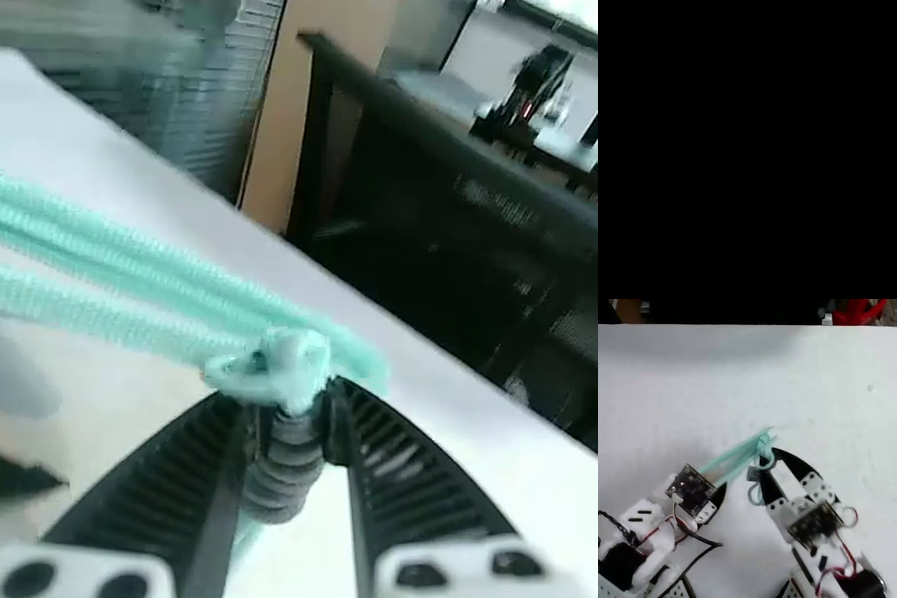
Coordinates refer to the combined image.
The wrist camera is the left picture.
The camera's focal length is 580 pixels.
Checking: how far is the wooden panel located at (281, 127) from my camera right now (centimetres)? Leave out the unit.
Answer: 127
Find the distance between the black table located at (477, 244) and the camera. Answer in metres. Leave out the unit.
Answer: 0.54
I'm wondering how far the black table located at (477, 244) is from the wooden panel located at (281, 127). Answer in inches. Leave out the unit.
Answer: 32
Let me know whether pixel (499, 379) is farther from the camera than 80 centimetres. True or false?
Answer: False
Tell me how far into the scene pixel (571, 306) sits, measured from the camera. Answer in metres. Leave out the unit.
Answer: 0.52
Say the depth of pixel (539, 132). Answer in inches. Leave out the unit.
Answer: 46
